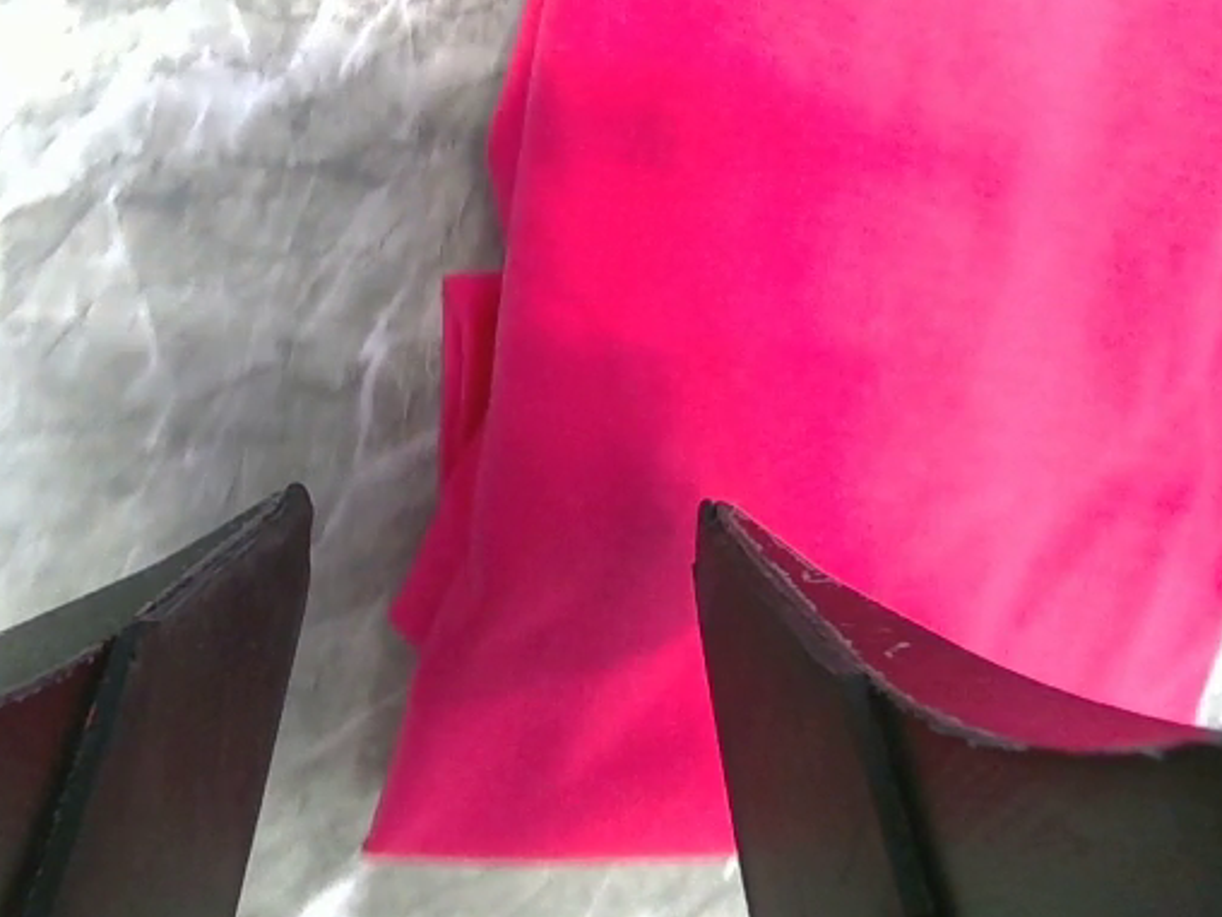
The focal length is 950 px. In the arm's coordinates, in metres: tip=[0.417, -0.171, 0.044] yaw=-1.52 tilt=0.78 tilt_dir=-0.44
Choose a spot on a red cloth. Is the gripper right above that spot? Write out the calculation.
Red cloth: pixel (903, 128)
Going straight down, the gripper lands at: (490, 509)
Offset right in the picture ≈ 0.069 m
Offset up in the picture ≈ 0.062 m
Picture right, in the arm's axes = (cos(yaw), sin(yaw)) = (cos(-1.52), sin(-1.52)) = (0.051, -0.999)
Picture up, in the arm's axes = (-sin(yaw), cos(yaw)) = (0.999, 0.051)
Move = offset right × picture right + offset up × picture up = 0.069 × (0.051, -0.999) + 0.062 × (0.999, 0.051) = (0.065, -0.066) m
New position = tip + move = (0.417, -0.171) + (0.065, -0.066) = (0.482, -0.237) m
Distance to move = √(0.065² + (-0.066)²) = 0.093 m
Lined up (within 0.02 m)? 0.093 ≥ 0.02, so no
